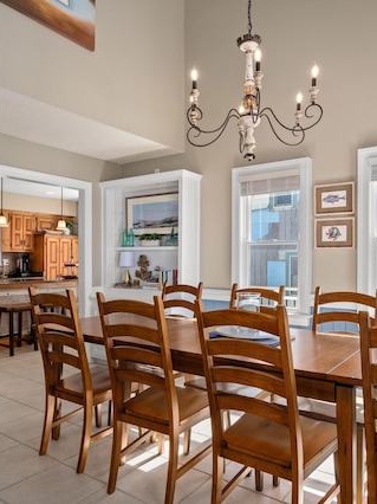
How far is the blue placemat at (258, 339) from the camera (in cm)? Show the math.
Endpoints: (209, 335), (278, 342)
Real span ≈ 37.8 cm
Span in pixels = √((278 - 209)² + (342 - 335)²) = 69 px
Focal length ≈ 410 px
Distance = focal length × real span / span in pixels = 410 × 37.8 / 69 = 224.6 cm
